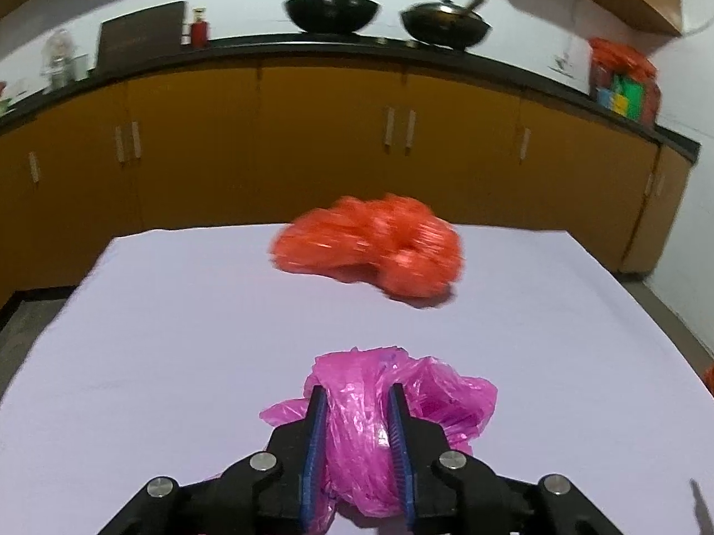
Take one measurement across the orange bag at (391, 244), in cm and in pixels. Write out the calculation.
Actual size ≈ 14.3 cm
Endpoints: (293, 222), (462, 260)
Size in the image = √((462 - 293)² + (260 - 222)²) = 173 px
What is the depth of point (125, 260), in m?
0.282
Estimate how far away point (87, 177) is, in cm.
72.1
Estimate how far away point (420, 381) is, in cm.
12.0
